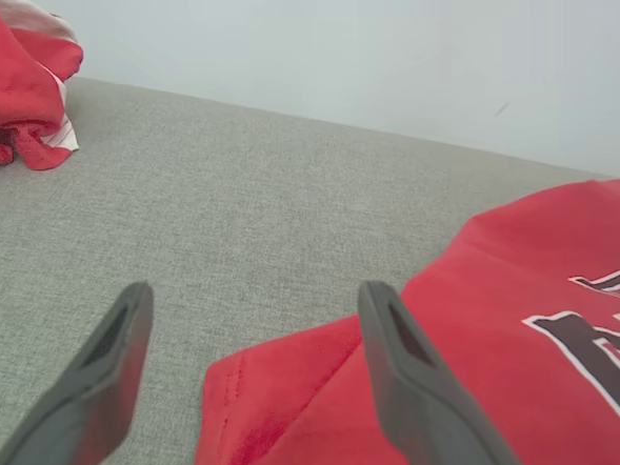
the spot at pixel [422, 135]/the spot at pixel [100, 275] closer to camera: The spot at pixel [100, 275].
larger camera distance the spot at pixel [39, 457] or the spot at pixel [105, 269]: The spot at pixel [105, 269].
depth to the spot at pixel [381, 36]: 24.0 inches.
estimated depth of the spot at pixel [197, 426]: 7.1 inches.
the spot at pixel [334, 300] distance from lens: 9.7 inches.
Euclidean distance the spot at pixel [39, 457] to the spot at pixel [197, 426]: 5.0 inches.
